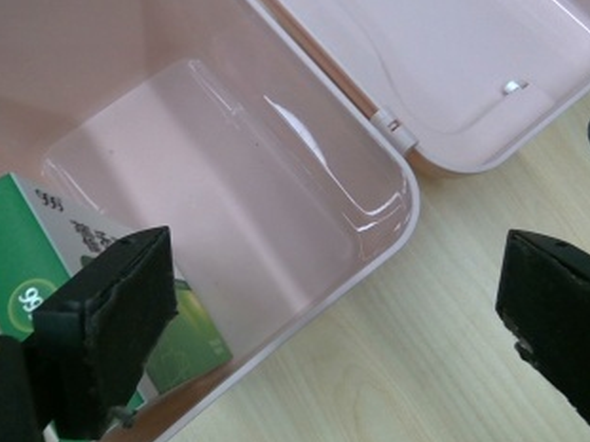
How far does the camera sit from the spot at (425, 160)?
Around 16.6 cm.
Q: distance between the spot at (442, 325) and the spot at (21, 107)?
About 29.9 cm, straight-line.
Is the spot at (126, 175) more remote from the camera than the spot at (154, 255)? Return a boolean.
True
